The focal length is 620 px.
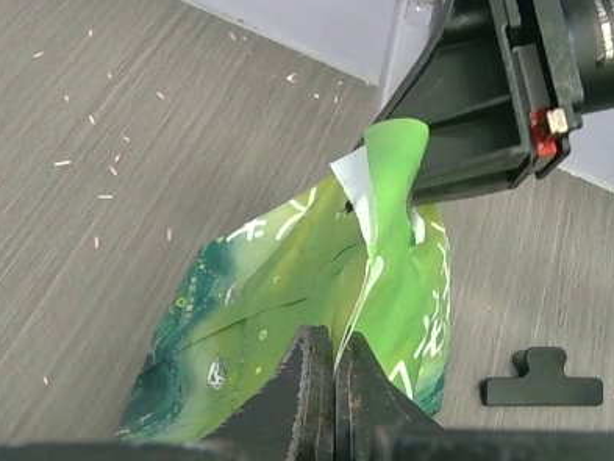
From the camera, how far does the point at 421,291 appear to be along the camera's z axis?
0.724ft

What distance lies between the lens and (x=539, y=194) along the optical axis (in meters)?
0.56

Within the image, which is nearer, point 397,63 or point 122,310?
point 397,63

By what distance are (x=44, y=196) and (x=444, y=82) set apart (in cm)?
33.4

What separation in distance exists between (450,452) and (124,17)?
24.11 inches

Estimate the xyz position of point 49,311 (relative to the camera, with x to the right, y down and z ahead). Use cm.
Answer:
(-17.6, 5.6, 42.7)

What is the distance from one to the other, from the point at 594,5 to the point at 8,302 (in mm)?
392

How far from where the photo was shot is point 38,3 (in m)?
0.57

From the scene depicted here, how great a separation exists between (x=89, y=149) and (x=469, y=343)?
33.7 cm

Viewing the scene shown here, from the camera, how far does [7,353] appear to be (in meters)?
0.41

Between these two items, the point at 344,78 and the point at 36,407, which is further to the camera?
the point at 344,78

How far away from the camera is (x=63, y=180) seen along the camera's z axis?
1.582ft

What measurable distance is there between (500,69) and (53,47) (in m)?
0.43

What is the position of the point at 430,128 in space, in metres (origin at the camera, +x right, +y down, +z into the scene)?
(0.052, -0.042, 0.256)

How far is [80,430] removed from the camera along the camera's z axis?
390mm

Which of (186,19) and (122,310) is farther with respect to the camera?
(186,19)

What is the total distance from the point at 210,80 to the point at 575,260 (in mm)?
364

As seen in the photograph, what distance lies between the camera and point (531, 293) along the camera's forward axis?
1.655ft

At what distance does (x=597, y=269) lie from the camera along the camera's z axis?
53.0 cm

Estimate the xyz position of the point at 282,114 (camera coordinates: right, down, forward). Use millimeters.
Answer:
(-21, -102, 557)

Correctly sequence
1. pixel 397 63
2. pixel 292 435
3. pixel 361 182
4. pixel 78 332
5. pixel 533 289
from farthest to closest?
pixel 533 289, pixel 78 332, pixel 397 63, pixel 361 182, pixel 292 435

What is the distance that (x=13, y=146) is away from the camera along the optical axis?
1.609 ft

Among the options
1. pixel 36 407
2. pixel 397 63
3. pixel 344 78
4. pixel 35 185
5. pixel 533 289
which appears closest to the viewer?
pixel 397 63
